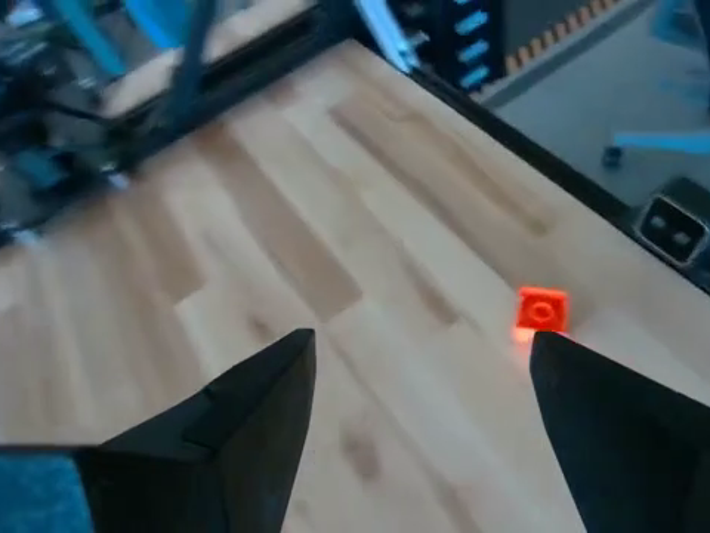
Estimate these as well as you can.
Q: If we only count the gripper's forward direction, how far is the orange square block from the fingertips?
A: 195 millimetres
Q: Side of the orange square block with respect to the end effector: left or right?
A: Right
